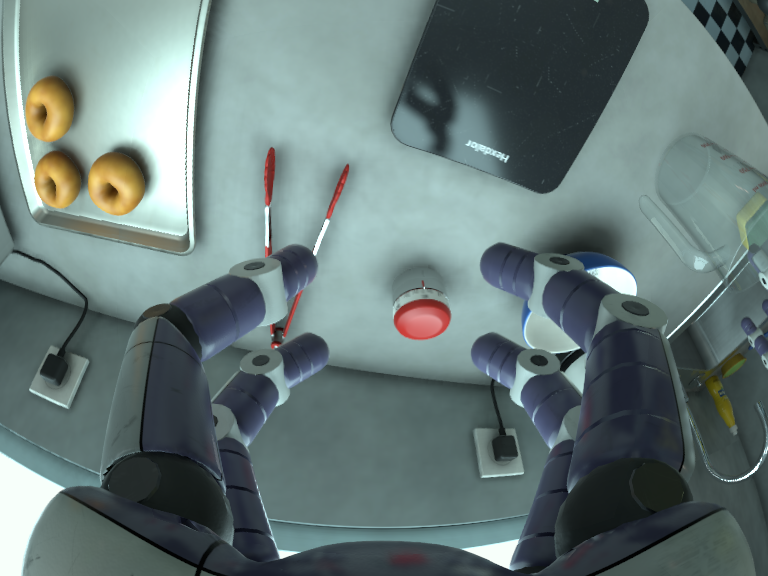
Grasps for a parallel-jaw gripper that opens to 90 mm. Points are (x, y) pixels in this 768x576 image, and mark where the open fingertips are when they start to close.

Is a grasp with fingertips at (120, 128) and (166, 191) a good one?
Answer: No

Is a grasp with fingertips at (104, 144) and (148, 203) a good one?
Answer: Yes

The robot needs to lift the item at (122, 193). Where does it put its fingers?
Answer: [[98, 146], [146, 209]]

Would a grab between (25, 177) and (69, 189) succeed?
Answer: No

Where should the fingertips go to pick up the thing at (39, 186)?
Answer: [[46, 143], [82, 203]]

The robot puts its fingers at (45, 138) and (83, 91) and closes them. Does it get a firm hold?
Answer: Yes

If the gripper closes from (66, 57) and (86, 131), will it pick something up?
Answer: No

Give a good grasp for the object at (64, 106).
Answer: [[46, 67], [69, 142]]

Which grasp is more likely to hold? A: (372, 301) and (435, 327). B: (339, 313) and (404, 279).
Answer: A

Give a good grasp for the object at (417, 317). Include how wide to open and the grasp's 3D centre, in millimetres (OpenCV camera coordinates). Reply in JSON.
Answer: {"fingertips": [[383, 308], [457, 298]], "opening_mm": 82, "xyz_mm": [40, 17, 370]}

